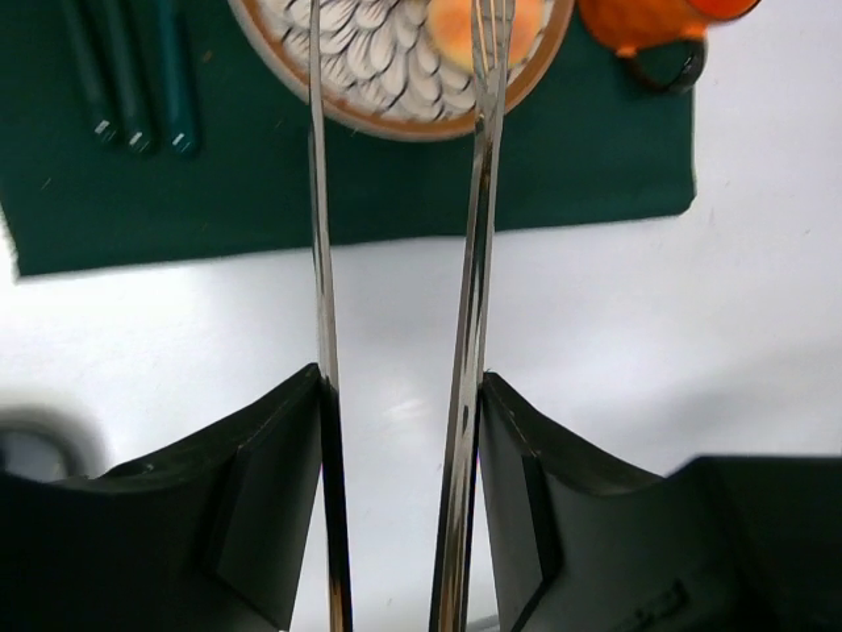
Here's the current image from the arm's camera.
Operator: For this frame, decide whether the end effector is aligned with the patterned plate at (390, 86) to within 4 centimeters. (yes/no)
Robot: yes
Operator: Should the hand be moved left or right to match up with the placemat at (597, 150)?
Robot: right
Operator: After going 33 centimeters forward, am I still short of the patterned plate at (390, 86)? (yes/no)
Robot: no
